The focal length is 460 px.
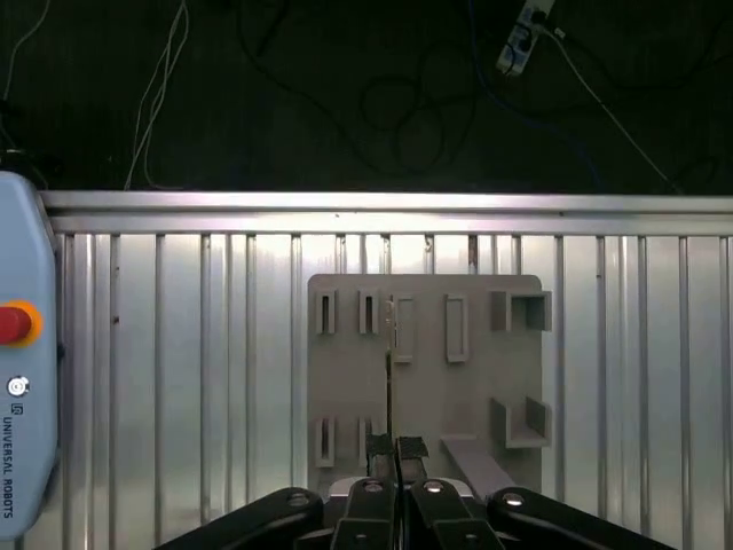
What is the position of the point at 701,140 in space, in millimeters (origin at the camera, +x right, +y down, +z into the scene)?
(958, -402, 1276)

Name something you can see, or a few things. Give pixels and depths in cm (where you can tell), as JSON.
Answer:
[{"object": "fixture plate", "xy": [475, 377], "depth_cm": 39.9}, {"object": "ram", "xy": [389, 372]}]

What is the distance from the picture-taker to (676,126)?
127.5cm

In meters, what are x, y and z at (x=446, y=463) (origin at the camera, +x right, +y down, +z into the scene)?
(0.072, 0.160, 0.397)

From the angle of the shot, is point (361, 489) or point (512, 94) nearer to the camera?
point (361, 489)

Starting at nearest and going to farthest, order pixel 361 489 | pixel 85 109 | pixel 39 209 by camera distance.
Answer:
pixel 361 489 < pixel 39 209 < pixel 85 109

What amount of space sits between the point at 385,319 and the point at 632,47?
134.8 centimetres

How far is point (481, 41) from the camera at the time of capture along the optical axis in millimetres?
1251

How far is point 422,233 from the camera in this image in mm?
410

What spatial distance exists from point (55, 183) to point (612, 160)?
152.3cm

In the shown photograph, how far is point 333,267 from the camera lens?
0.41 meters

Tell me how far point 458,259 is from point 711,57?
4.617ft

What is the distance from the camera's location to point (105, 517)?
392mm

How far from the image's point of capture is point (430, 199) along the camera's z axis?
0.41 metres

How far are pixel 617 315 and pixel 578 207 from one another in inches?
4.16

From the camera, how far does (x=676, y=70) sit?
4.199ft

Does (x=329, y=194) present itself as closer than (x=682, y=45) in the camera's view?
Yes

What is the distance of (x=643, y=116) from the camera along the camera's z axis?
1272 mm
